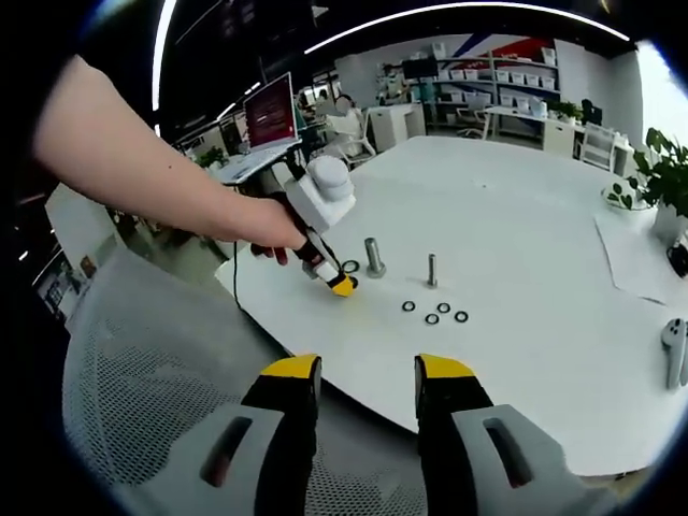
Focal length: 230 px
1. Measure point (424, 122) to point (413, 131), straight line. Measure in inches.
11.8 in.
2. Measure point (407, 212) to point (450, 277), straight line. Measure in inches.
8.7 in.
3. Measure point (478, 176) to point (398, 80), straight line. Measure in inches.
180.7 in.
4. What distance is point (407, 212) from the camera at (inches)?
19.8 in.
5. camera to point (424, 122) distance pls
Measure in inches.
139.2 in.
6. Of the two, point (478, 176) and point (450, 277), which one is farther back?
Point (478, 176).
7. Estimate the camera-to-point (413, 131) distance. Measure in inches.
142.8 in.
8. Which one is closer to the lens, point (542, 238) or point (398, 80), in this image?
Point (542, 238).
